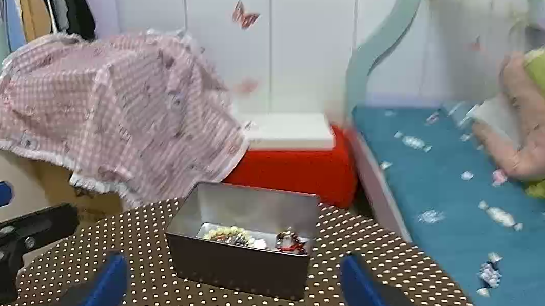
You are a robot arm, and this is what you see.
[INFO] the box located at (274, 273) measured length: 0.162 m
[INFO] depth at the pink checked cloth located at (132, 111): 0.901 m
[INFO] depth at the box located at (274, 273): 0.286 m
